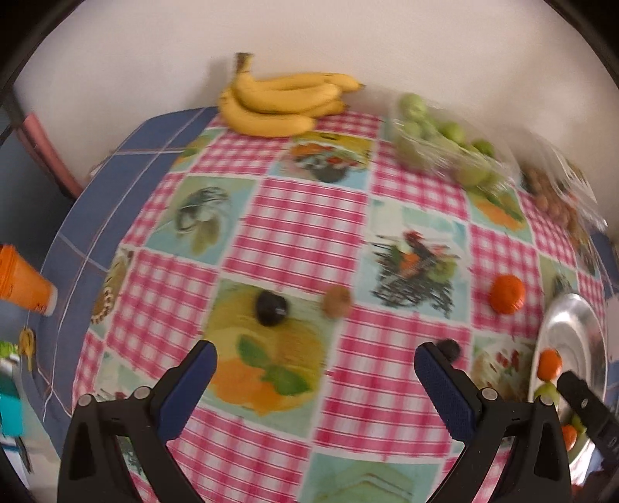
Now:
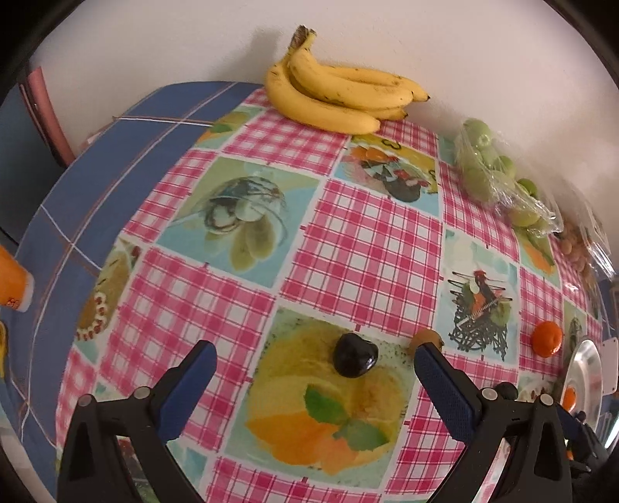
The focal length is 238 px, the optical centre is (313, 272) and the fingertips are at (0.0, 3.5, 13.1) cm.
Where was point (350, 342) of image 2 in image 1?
[265, 298]
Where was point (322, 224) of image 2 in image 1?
[255, 214]
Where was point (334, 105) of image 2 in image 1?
[273, 114]
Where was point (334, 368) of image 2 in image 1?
[258, 320]
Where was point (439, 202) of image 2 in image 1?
[367, 177]
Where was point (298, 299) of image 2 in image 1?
[235, 271]
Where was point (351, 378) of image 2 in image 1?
[274, 330]
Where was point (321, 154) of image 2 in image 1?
[263, 158]
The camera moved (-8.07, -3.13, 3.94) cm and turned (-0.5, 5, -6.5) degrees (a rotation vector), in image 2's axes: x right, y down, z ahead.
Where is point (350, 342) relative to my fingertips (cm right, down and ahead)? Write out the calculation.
Match in image 1: (265, 298)
Lens distortion: small
Without the rotation = (265, 298) rotated by (0.5, -5, 6.5) degrees = (240, 290)
Shift in x = 240 − 350 = -110 px
Pixels from centre = 240 − 313 = -73 px
Depth = (focal length × move right − pixels from centre × move ahead) / shift = (238 × (-8.07) − (-73) × 3.94) / (-110) = (-1920.66 − (-287.62)) / (-110) = -1633.04 / (-110) = 14.8 cm
Right of the camera ≈ 2.4 cm
Down from the camera ≈ 4.6 cm
From the fingertips = (right, down, depth) − fingertips = (2.4, 4.6, 14.8) − (0.0, 3.5, 13.1) = (2.4, 1.1, 1.7) cm
Between the fingers? maybe
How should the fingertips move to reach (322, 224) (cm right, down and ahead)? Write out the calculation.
Match in image 1: (255, 214)
Lens distortion: small
Without the rotation = (255, 214) rotated by (0.5, -5, 6.5) degrees = (240, 203)
Shift in x = 240 − 322 = -82 px
Pixels from centre = 240 − 313 = -73 px
Depth = (focal length × move right − pixels from centre × move ahead) / shift = (238 × (-8.07) − (-73) × 3.94) / (-82) = (-1920.66 − (-287.62)) / (-82) = -1633.04 / (-82) = 19.9 cm
Right of the camera = (x − centre x) × depth / focal length = (322 − 313) × 19.9 / 238 = 0.8 cm
Down from the camera = (y − centre y) × depth / focal length = (224 − 272) × 19.9 / 238 = -4.0 cm
From the fingertips = (right, down, depth) − fingertips = (0.8, -4.0, 19.9) − (0.0, 3.5, 13.1) = (0.8, -7.5, 6.8) cm
Between the fingers? no
